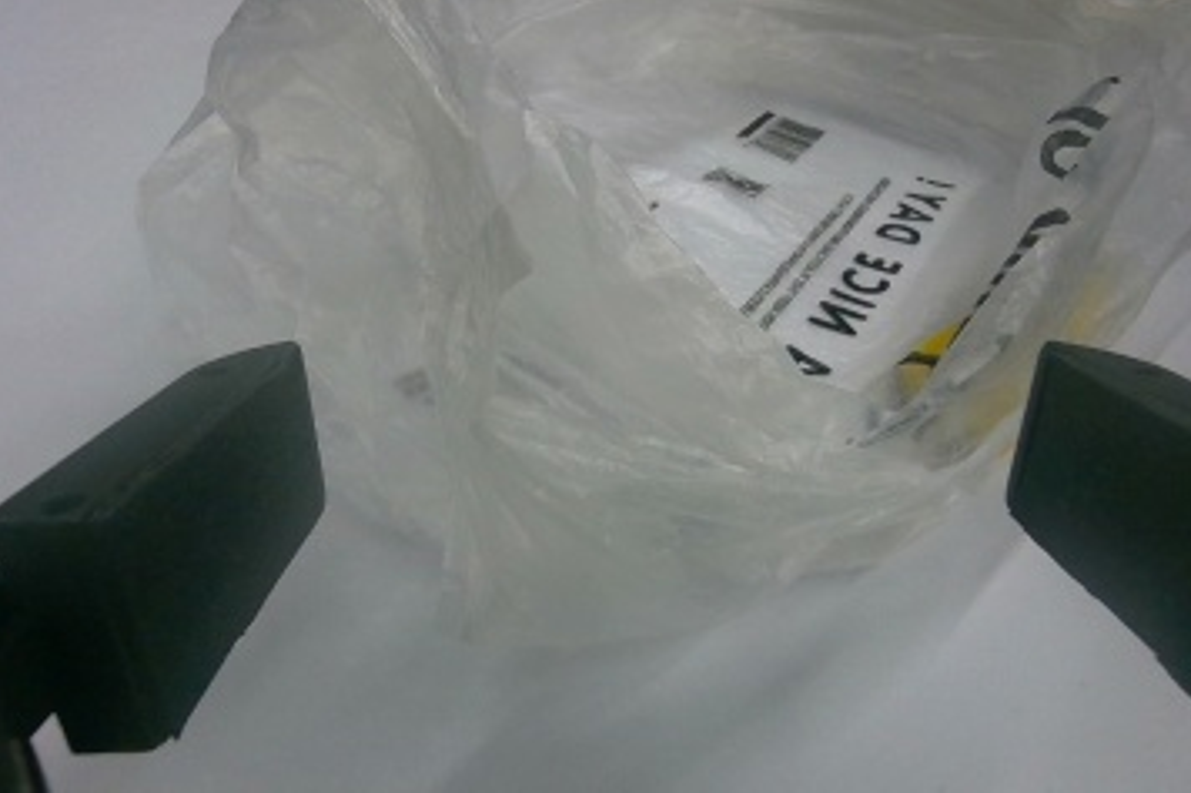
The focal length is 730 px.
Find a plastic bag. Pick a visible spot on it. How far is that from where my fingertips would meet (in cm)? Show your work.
Where the fingertips would meet: pixel (681, 433), depth ≈ 11.2 cm
Plastic bag: pixel (623, 222), depth ≈ 14.2 cm
Forward = object depth - fingertip depth = 14.2 - 11.2 = 3.0 cm
Right of the fingertips ≈ -0.8 cm
Down from the fingertips ≈ -3.9 cm
Total distance = √(forward² + right² + down²) = √(3.0² + (-0.8)² + (-3.9)²) = 5.0 cm
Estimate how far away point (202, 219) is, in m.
0.161
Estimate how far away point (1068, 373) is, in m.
0.078
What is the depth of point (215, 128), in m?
0.160
